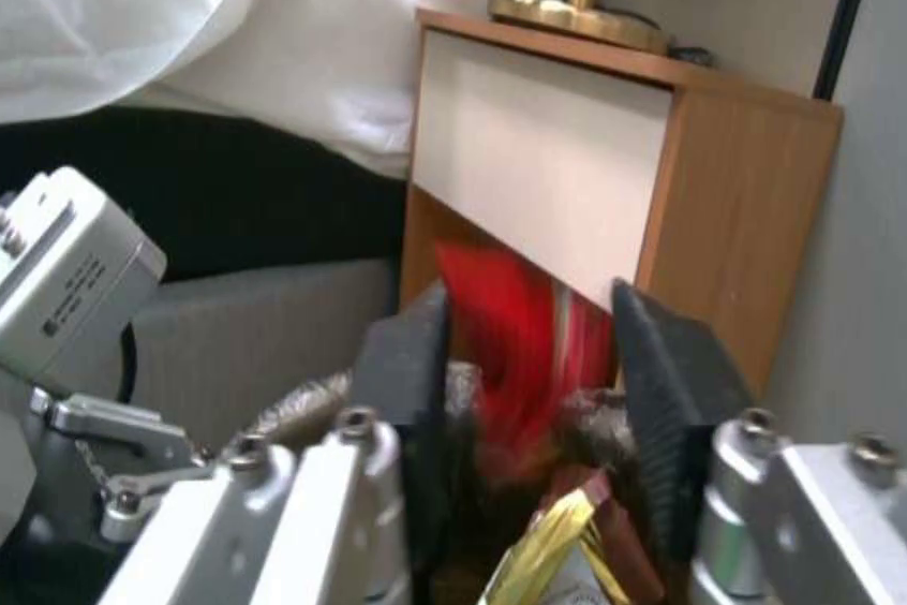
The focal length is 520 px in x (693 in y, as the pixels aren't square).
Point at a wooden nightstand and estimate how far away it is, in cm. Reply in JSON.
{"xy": [606, 161], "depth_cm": 43.0}
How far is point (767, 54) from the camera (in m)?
0.644
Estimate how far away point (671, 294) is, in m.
0.448
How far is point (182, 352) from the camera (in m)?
0.580
